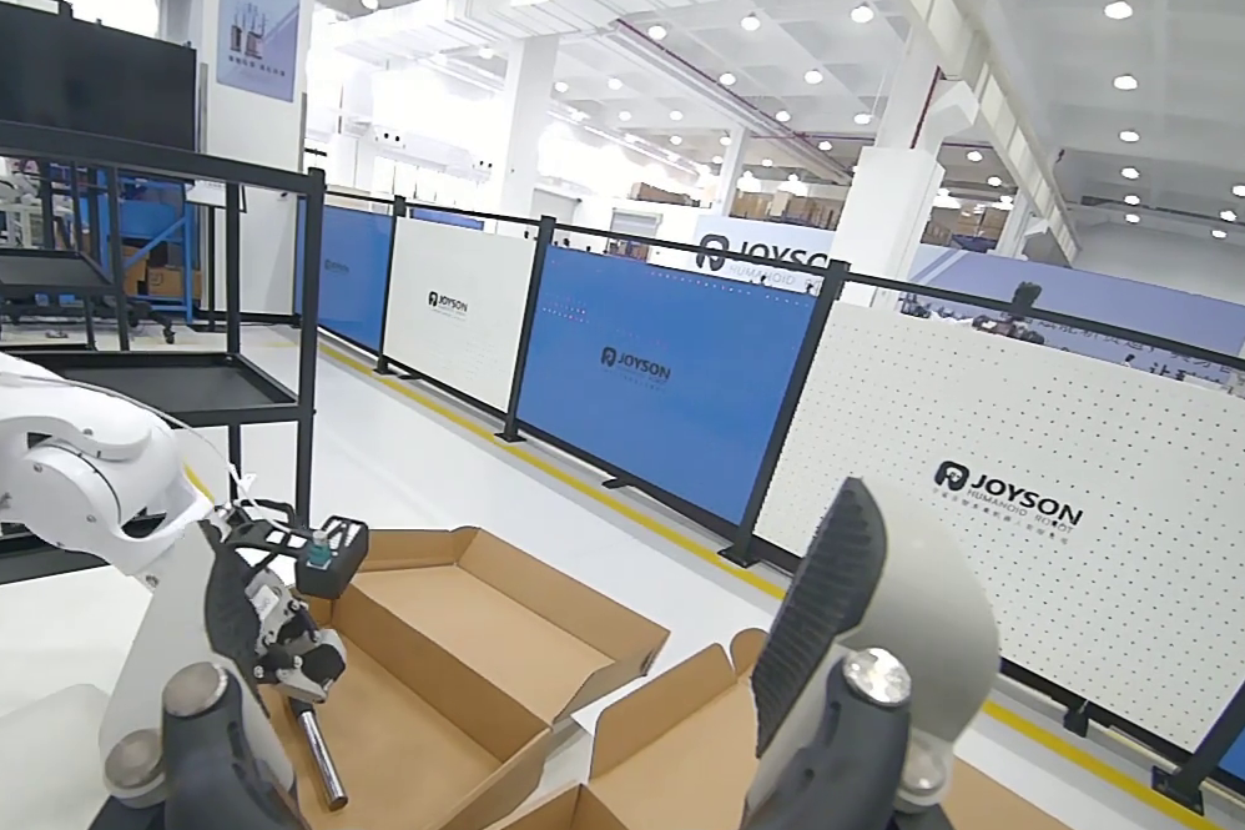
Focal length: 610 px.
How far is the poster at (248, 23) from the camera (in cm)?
251.6
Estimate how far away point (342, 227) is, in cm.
382.1
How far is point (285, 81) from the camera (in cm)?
266.4
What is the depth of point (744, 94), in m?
5.492
